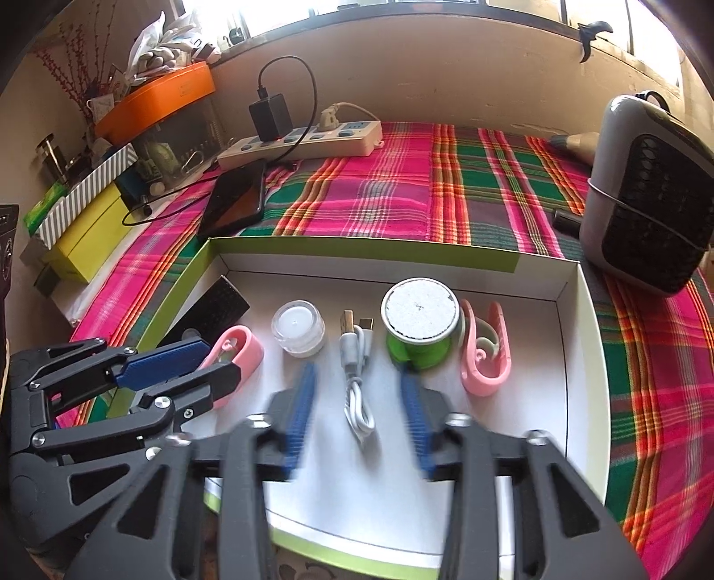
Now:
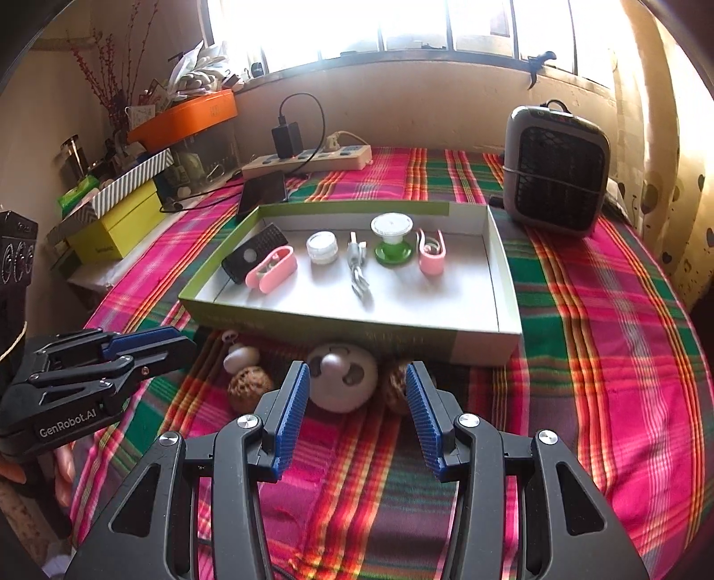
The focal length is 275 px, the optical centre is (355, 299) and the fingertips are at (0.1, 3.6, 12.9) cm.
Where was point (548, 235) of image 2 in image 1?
[631, 293]
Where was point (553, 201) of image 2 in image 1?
[648, 249]
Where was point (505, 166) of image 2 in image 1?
[595, 184]
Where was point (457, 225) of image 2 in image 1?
[523, 286]
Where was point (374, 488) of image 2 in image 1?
out of view
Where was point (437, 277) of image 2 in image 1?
[489, 400]
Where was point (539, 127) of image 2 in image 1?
[655, 137]
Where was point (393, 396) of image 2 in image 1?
out of view
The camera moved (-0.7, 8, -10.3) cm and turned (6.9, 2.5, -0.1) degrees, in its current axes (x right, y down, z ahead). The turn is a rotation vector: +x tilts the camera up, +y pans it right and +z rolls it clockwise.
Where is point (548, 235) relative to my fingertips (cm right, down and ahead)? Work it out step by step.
Match in image 1: (631, 293)
Lens distortion: too large to triangulate
Estimated depth ≈ 23.6 cm
Right of the camera ≈ 20.8 cm
Down from the camera ≈ -6.9 cm
From the fingertips = (right, down, depth) − fingertips = (20.8, -6.9, 23.6) − (0.1, 3.6, 12.9) = (20.7, -10.5, 10.7) cm
Between the fingers? no
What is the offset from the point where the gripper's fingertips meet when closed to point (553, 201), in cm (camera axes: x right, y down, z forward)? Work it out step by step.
Match in image 1: (648, 249)
Lens distortion: too large to triangulate
Estimated depth ≈ 21.1 cm
Right of the camera ≈ 20.0 cm
Down from the camera ≈ -9.9 cm
From the fingertips = (right, down, depth) − fingertips = (20.0, -9.9, 21.1) − (0.1, 3.6, 12.9) = (19.9, -13.5, 8.2) cm
Between the fingers? no
